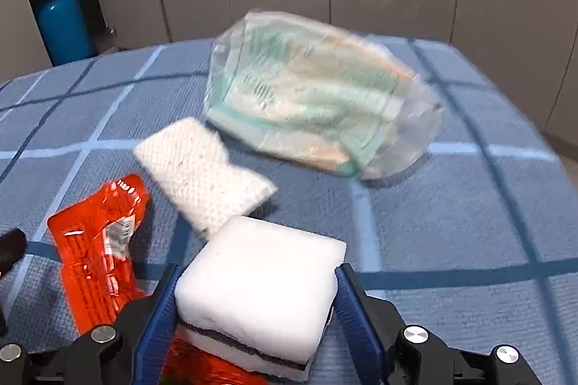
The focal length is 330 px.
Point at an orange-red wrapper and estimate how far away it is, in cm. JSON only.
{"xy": [99, 255], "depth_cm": 15.9}
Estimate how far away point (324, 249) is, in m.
0.124
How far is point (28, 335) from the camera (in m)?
0.140
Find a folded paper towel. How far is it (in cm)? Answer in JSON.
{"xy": [204, 171], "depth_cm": 19.3}
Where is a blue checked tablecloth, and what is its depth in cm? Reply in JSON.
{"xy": [471, 239], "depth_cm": 16.0}
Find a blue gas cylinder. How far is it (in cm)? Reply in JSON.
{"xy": [64, 23], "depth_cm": 140.1}
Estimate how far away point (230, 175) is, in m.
0.189
